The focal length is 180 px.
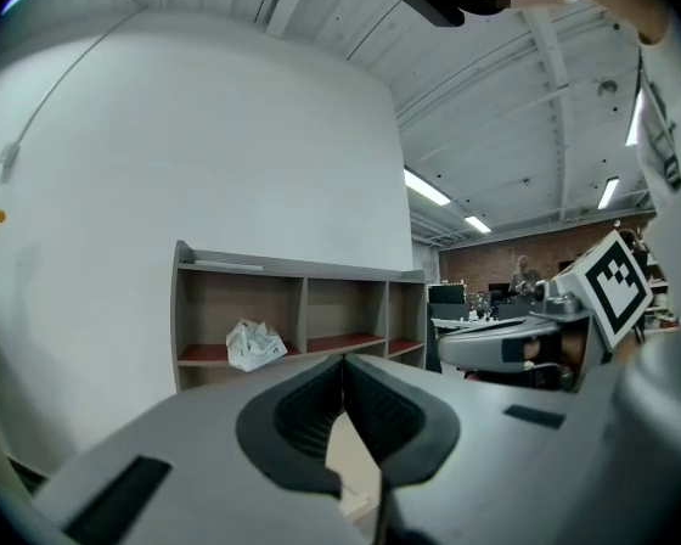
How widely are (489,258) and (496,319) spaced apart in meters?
3.00

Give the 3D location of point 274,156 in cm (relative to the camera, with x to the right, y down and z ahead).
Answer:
(-24.2, -42.1, 57.4)

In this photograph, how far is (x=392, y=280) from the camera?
64.3cm

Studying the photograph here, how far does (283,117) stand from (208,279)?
68.9 centimetres

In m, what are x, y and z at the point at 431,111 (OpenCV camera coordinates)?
(0.860, -1.528, 1.273)

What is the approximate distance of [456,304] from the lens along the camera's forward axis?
235.6 cm

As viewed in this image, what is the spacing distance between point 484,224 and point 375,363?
14.126 ft

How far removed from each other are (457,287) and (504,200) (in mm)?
2126

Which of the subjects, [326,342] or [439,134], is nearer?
[326,342]

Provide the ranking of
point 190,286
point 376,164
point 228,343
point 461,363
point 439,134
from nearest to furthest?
1. point 461,363
2. point 228,343
3. point 190,286
4. point 376,164
5. point 439,134

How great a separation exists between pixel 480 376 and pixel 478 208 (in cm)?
427.7

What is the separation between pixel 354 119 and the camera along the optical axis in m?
0.81

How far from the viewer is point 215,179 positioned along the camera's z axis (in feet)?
1.54

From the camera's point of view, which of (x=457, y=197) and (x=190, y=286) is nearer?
(x=190, y=286)

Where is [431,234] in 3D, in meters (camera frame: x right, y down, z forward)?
(2.269, -0.953, 4.237)

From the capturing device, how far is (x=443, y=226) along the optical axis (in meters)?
4.05

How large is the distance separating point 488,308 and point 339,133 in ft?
9.32

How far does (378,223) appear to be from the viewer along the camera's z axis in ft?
2.69

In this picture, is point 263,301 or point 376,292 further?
point 376,292

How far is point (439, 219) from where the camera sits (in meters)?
3.77

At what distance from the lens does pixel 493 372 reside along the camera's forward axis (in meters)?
0.11

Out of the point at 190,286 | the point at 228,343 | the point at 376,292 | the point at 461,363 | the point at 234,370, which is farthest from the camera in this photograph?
the point at 376,292

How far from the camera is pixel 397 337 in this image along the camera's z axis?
2.615ft
